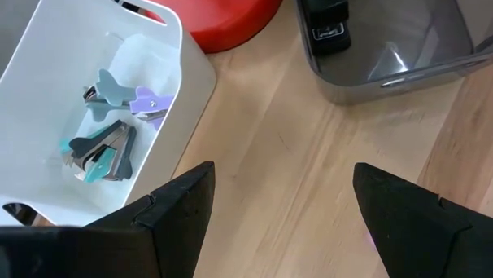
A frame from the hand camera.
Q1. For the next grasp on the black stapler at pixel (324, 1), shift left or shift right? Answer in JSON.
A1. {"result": "right"}

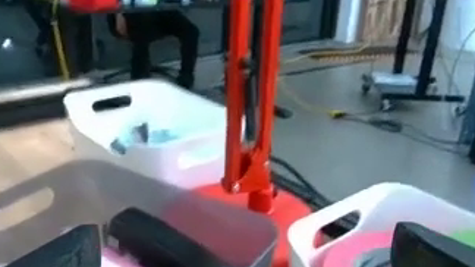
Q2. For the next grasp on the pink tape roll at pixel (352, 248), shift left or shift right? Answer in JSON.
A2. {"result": "right"}

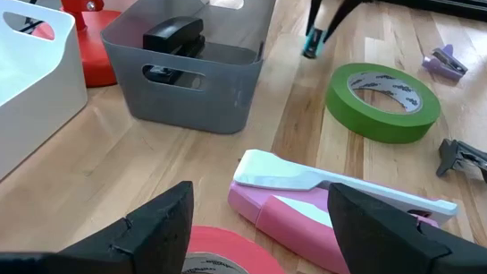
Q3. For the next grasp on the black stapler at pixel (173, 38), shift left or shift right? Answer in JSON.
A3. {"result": "left"}

